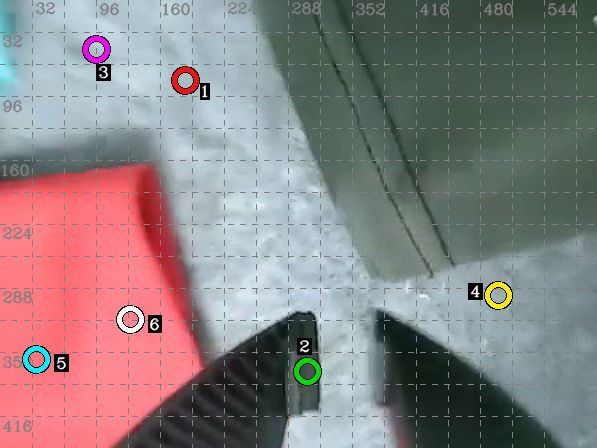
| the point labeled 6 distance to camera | 7.2 inches |
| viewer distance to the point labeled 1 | 6.4 inches |
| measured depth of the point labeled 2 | 4.9 inches |
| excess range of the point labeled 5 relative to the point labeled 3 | 1.1 inches |
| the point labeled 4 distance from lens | 7.4 inches |
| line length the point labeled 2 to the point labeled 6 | 2.9 inches |
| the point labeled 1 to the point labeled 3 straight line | 0.9 inches |
